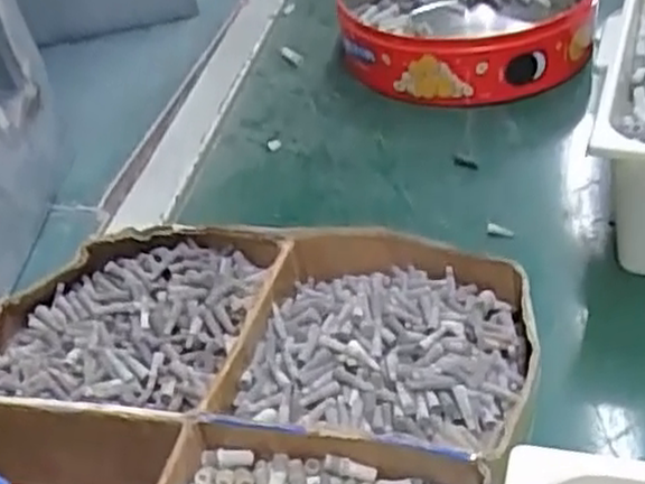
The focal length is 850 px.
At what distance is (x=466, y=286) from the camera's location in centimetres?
42.2

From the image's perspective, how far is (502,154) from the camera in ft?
2.157

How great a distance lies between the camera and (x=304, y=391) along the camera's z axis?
1.244 ft

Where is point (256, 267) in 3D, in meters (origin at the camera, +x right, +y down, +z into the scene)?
(-0.035, 0.014, 0.466)

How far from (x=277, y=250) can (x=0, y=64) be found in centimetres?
35.3

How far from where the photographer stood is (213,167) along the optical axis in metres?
0.733

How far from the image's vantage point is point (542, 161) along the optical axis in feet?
2.102

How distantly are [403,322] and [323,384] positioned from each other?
0.053 m

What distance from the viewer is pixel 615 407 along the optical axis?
1.647ft

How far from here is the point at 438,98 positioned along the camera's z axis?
0.740 metres

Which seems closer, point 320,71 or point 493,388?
point 493,388

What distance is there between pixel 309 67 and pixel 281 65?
0.027 m

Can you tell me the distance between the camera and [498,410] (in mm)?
364

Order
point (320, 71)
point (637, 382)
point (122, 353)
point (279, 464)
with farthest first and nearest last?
point (320, 71) → point (637, 382) → point (122, 353) → point (279, 464)

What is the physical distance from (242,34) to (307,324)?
51.9cm

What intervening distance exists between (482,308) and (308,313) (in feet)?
0.279

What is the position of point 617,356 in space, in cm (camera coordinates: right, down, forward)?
(18.6, 7.2, 51.8)

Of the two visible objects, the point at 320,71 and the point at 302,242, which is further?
the point at 320,71

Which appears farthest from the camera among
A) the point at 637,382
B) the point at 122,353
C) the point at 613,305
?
the point at 613,305

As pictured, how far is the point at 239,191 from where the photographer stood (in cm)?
71.9

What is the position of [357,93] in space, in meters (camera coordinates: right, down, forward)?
(0.033, -0.135, 0.790)

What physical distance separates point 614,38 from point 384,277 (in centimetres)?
26.1

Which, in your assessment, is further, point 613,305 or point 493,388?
point 613,305
